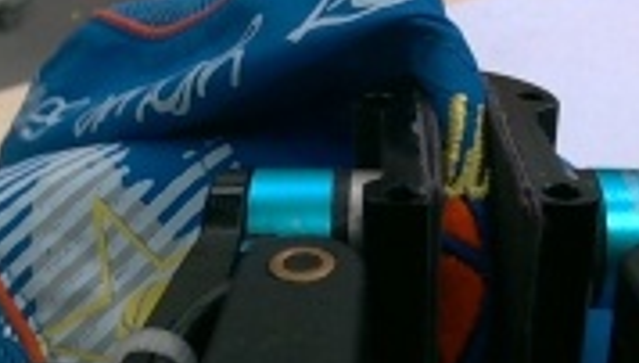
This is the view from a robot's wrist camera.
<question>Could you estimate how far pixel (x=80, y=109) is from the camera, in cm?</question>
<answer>The camera is 15 centimeters from pixel (x=80, y=109).</answer>
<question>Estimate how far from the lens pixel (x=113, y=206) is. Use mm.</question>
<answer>124 millimeters or so.</answer>
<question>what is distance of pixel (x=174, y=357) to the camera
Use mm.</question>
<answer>Close to 68 millimeters.</answer>
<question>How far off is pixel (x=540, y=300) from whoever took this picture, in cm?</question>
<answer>8 centimeters, roughly.</answer>
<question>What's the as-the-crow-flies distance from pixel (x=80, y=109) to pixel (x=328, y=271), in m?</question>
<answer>Approximately 0.09 meters.</answer>
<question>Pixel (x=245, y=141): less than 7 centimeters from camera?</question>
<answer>no</answer>
